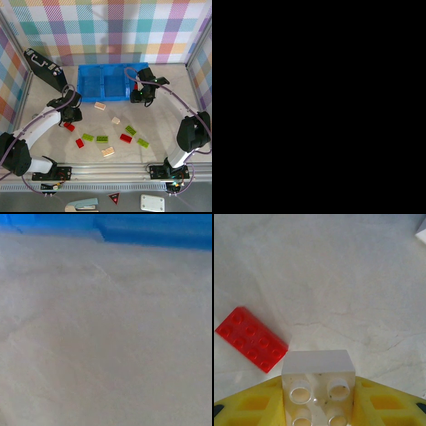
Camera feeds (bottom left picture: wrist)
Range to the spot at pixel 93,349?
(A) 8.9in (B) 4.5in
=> (A)
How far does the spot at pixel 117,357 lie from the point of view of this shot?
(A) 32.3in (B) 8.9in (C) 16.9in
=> (B)
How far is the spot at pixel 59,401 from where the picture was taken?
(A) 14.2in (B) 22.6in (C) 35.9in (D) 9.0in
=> (D)
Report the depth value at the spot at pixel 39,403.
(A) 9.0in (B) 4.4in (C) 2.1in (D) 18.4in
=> (A)
